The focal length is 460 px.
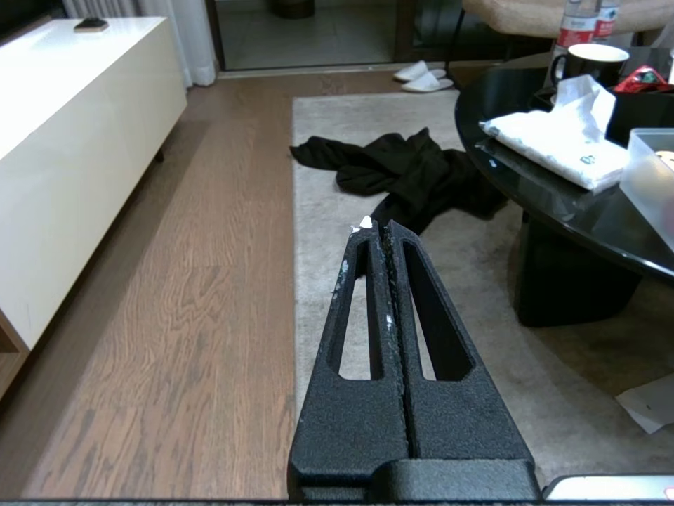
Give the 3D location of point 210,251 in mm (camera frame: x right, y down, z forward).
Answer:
(-325, -2, 1191)

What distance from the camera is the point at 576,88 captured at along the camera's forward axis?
0.68 m

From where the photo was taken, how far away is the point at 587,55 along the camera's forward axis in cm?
73.2

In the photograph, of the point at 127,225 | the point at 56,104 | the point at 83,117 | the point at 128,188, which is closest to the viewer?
the point at 56,104

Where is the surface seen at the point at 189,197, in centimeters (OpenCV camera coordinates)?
(-44.6, -16.5, 139.6)

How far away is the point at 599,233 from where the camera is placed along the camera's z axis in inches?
21.17

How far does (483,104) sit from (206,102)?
147.6cm

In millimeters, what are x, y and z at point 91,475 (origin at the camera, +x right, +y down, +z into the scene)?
(-401, 364, 748)

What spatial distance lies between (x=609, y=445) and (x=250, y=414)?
0.62m

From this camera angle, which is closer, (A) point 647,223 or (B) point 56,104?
(A) point 647,223

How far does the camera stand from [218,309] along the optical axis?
1.03 meters

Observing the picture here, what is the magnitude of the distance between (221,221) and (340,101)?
978 millimetres

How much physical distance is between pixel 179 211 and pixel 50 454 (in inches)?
28.76

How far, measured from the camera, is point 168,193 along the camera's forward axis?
4.655 ft

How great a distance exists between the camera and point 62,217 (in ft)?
2.90

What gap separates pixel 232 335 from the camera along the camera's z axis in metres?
0.97

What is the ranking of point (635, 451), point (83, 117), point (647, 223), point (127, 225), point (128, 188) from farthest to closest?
point (127, 225), point (128, 188), point (83, 117), point (635, 451), point (647, 223)

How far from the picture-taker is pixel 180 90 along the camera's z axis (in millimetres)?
1580

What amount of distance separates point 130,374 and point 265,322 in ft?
0.92

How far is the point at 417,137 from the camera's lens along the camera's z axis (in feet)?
4.72

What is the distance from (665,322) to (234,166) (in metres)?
1.27

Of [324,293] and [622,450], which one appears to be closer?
[622,450]

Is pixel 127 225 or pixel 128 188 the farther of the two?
pixel 127 225
